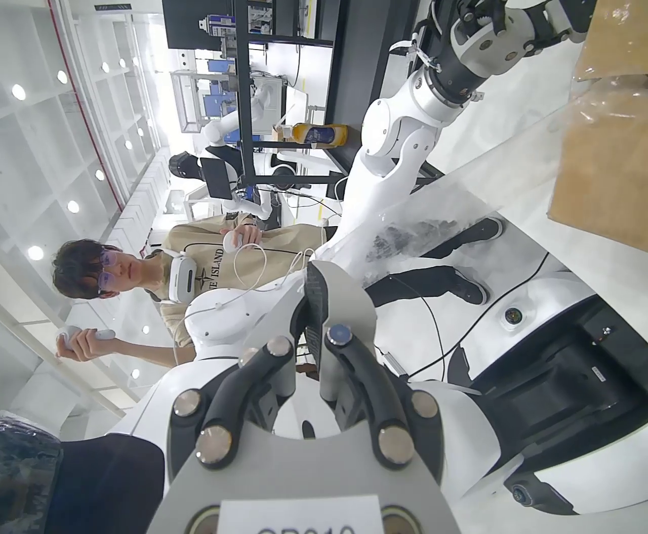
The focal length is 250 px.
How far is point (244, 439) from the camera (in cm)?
5.9
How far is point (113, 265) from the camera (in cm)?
76.3
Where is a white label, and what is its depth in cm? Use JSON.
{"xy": [340, 514], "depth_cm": 4.7}
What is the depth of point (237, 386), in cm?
7.0
